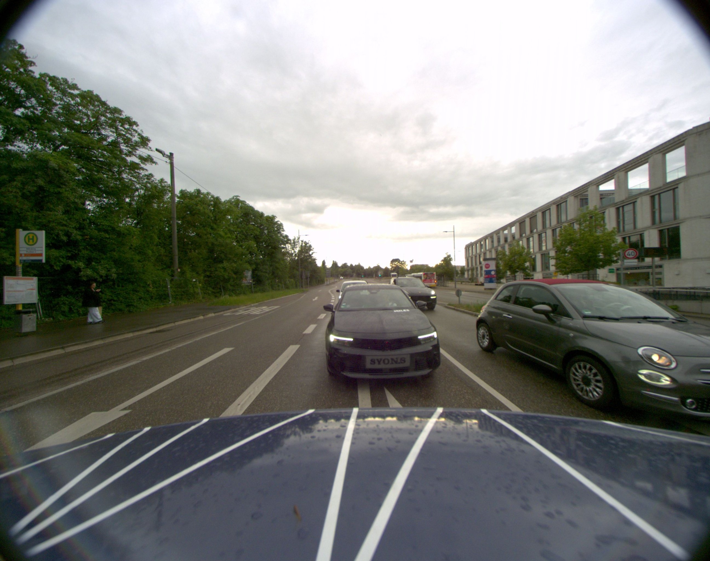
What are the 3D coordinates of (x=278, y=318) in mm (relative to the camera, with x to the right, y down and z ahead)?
(-3706, 1706, 11942)

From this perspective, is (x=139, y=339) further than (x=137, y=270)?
No

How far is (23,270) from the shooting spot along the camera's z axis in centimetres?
941

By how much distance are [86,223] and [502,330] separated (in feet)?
58.4

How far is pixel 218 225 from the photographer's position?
90.0ft

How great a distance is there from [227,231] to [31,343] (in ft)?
76.6

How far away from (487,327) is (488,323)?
9 centimetres

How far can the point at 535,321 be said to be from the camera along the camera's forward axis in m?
3.59

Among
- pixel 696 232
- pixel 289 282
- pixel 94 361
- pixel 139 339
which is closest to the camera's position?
pixel 94 361

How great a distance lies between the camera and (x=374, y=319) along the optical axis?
4364 millimetres

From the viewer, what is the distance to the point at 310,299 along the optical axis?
921 inches

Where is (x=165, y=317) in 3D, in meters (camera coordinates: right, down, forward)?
(-9.65, 1.70, 12.60)

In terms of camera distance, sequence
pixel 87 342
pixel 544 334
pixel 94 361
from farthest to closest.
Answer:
1. pixel 87 342
2. pixel 94 361
3. pixel 544 334

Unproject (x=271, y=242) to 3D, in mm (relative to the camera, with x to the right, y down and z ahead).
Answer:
(-12665, -6027, 37076)

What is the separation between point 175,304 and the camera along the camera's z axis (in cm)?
1783

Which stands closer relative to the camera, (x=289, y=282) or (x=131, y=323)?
(x=131, y=323)

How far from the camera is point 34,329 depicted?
7.90 m

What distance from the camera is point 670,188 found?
2565 cm

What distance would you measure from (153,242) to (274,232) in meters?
21.0

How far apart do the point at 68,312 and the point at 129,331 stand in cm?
502

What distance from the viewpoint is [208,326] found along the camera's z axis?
10.5 m

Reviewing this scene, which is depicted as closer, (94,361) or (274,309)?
(94,361)

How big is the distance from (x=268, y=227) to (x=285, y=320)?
94.1ft
